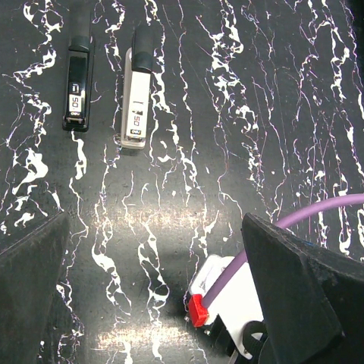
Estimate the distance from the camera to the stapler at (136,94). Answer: 36.3 cm, roughly.
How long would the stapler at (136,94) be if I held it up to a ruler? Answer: It comes to about 16.0 cm.
